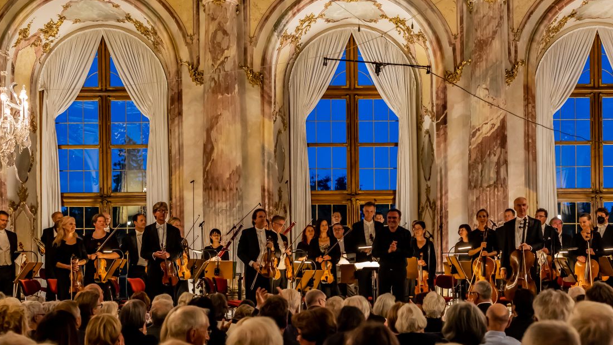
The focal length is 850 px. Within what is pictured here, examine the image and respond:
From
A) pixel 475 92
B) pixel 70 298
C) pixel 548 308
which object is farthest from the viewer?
pixel 475 92

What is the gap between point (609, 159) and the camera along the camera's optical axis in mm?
14845

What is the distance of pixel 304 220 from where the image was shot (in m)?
14.7

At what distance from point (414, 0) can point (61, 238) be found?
6241mm

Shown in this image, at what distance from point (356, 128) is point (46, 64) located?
17.9ft

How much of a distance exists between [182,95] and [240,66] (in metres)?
1.04

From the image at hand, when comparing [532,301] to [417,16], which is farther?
[417,16]

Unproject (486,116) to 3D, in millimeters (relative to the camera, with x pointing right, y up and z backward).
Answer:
(2681, 840, -12603)

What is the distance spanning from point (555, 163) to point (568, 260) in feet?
11.3

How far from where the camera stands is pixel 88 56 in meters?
15.0

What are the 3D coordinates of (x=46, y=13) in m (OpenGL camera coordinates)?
(-4.04, 2.47, -13.75)

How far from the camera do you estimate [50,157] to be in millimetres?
14935

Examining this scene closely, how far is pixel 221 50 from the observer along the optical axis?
1279 centimetres

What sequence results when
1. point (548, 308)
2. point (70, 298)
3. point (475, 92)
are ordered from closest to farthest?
point (548, 308) → point (70, 298) → point (475, 92)

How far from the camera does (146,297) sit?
769 cm

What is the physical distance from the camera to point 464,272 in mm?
10819

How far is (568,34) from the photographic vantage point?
47.9 feet

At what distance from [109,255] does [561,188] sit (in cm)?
808

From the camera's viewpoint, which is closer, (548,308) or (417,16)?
(548,308)

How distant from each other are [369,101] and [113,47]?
453cm

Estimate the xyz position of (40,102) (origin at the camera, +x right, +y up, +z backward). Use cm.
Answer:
(-455, 120, -1507)

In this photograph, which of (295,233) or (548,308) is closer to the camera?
(548,308)

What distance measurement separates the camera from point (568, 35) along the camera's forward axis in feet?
48.0
